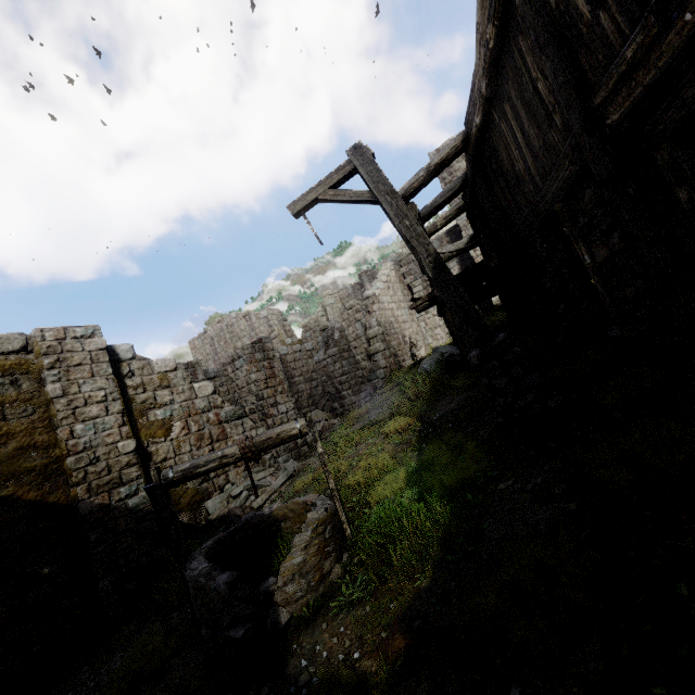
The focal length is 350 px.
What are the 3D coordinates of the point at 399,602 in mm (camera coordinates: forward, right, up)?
(3084, 458, -2260)

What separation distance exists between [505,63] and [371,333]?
1491 centimetres

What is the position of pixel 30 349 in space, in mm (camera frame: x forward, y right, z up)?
(7945, -7238, -37)

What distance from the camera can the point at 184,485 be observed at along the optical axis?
368 inches

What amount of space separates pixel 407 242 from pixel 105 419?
8.03m

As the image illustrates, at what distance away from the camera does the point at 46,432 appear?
7.60 m

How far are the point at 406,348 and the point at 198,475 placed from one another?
18.2 m

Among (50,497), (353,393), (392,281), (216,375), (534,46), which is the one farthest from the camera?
(392,281)

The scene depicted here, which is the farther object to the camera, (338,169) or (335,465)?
(335,465)

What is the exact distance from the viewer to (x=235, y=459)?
4.69 m

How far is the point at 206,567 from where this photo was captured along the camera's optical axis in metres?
3.98

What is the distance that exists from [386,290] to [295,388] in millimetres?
8409

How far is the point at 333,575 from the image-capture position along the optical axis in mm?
4051

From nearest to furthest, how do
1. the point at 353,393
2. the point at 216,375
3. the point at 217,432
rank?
the point at 217,432
the point at 353,393
the point at 216,375

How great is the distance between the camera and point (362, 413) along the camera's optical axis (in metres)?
12.9

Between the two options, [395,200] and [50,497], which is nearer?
[395,200]

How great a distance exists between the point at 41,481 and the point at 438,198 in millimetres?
12499

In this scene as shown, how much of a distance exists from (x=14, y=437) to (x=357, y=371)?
38.5ft

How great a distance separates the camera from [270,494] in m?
9.30

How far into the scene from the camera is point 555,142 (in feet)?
16.0

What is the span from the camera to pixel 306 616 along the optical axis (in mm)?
3648

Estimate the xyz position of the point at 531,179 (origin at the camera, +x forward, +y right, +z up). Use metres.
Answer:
(6.16, 3.27, 2.98)

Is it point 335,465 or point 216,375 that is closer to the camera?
point 335,465
